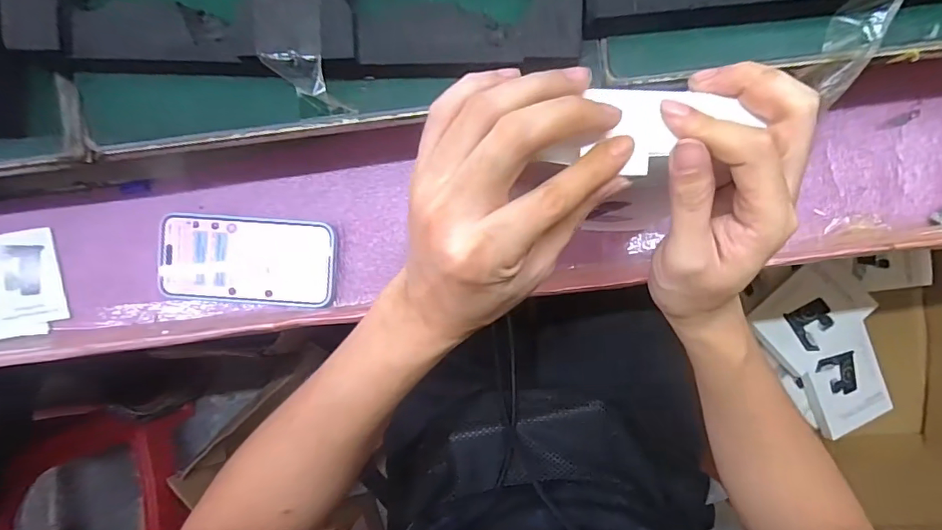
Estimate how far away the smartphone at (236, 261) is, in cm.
44.6
